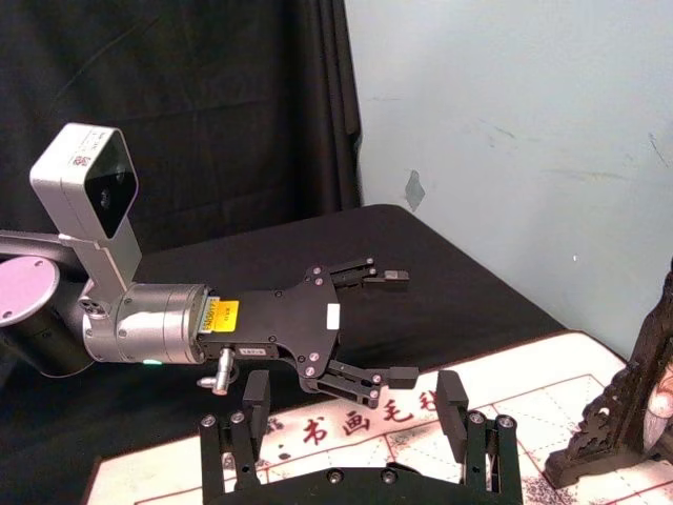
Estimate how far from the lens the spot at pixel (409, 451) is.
About 333 mm

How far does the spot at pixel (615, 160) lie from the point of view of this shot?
About 353 mm

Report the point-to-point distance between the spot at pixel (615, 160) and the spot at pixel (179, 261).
About 608 mm

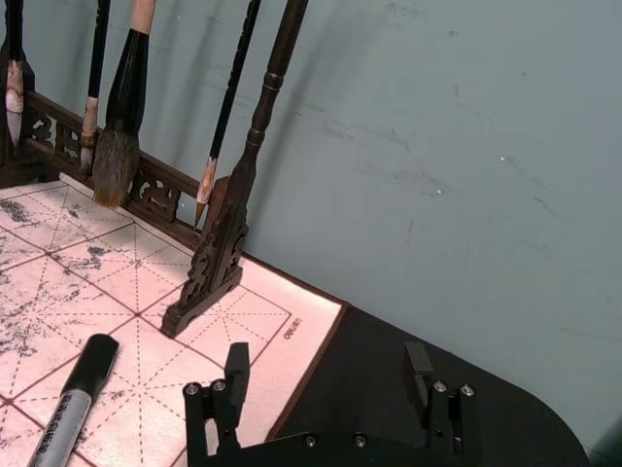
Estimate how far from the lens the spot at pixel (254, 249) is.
About 449 mm

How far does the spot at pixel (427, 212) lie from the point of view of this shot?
About 384 mm

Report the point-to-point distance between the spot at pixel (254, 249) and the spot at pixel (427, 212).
About 198 mm

